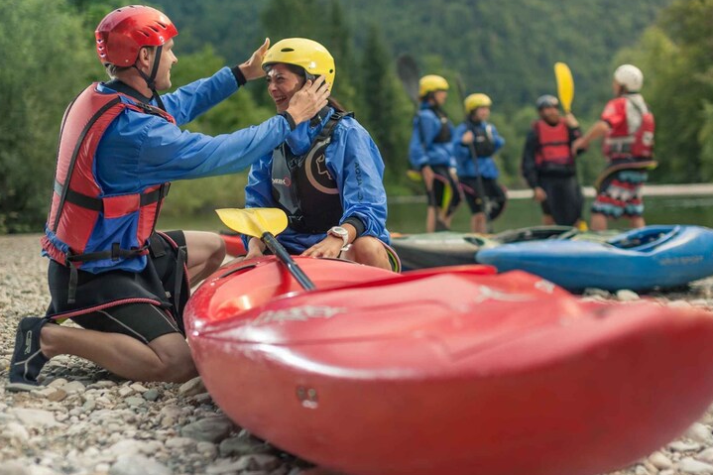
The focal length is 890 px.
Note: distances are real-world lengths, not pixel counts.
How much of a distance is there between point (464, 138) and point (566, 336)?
8.58m

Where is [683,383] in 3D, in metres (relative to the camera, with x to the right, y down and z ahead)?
(0.73, 0.33, 1.98)

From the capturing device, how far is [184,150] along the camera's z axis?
340 cm

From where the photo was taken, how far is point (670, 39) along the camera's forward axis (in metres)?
44.0

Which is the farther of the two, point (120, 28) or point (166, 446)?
point (120, 28)

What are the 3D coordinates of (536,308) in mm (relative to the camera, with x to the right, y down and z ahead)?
(412, 163, 2025)

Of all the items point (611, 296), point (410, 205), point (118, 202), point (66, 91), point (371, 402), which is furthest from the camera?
point (410, 205)

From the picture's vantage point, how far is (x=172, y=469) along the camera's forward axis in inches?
102

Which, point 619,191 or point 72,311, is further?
point 619,191

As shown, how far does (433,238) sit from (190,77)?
118 ft

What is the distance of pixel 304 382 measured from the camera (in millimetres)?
2139

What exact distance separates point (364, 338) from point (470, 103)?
8.70 metres

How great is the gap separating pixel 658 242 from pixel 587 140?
6.73ft

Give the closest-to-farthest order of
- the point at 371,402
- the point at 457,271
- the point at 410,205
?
1. the point at 371,402
2. the point at 457,271
3. the point at 410,205

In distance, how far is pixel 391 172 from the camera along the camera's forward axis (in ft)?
156

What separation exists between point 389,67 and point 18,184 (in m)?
34.7

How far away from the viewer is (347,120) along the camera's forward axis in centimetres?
404

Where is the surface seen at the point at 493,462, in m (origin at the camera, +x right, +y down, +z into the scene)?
(0.30, 0.49, 1.95)

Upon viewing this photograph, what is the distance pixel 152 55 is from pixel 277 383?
1836 mm

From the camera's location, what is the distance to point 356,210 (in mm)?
3775

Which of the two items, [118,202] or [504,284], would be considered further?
[118,202]

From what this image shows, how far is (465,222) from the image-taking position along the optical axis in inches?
617

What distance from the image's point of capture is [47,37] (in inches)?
590
